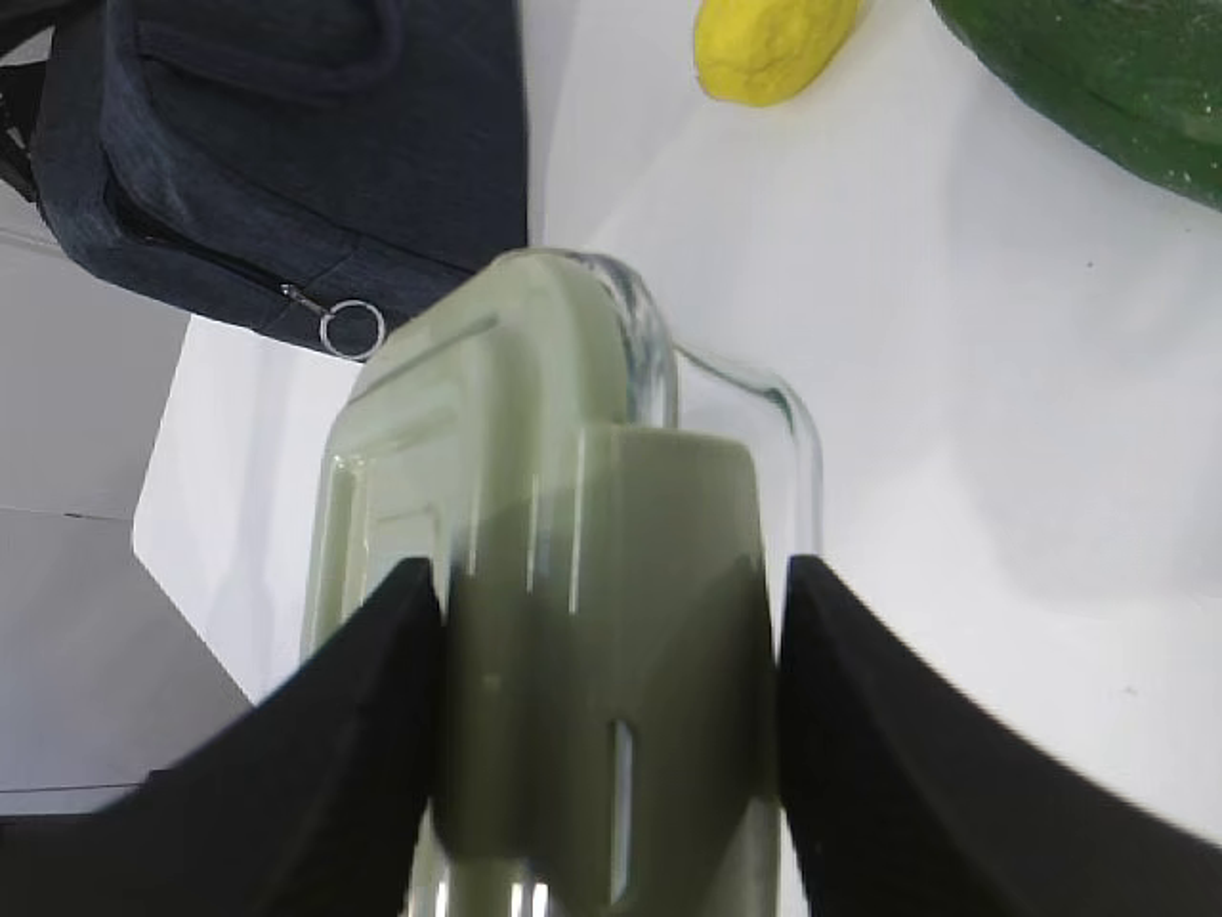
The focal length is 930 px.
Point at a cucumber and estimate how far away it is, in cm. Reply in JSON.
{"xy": [1110, 86], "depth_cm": 23.9}
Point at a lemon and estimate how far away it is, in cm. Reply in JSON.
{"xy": [768, 50], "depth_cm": 33.3}
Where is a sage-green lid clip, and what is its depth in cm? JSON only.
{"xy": [613, 631], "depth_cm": 9.9}
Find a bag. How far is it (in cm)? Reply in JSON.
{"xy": [289, 134], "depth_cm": 39.4}
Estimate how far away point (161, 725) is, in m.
1.564
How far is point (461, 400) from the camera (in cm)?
12.4
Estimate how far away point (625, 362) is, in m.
0.110
